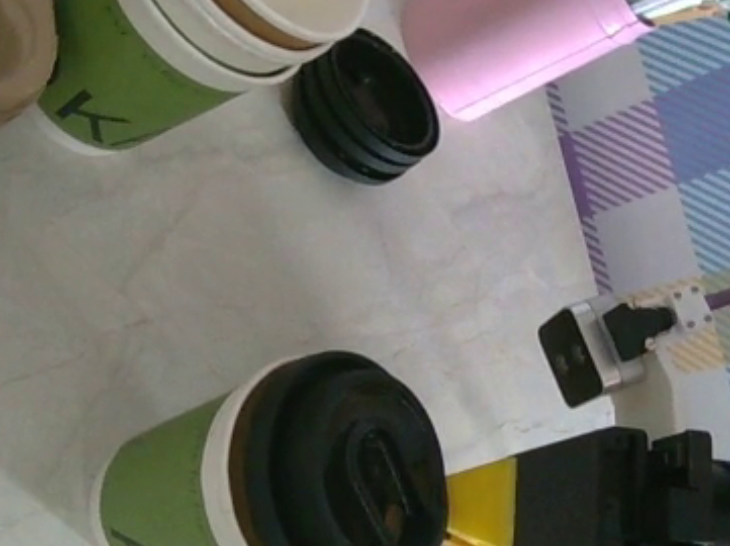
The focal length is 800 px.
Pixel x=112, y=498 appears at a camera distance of 12.6 in.
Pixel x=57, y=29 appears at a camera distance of 12.6 in.
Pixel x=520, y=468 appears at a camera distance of 11.2 in.
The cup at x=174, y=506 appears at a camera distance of 11.0 in.
